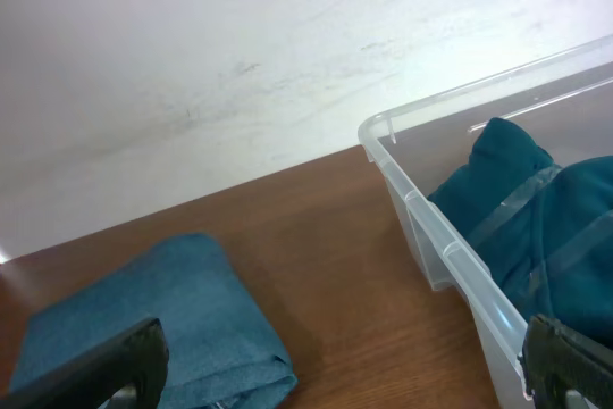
> distance gripper fingertips→the container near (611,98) (mm)? A rough figure will do.
370 mm
> How far to go forward till I'm level with the blue cloth near (177,285) (mm)? A rough figure will do.
195 mm
> which way to nudge the arm for the blue cloth near (177,285), left or right
left
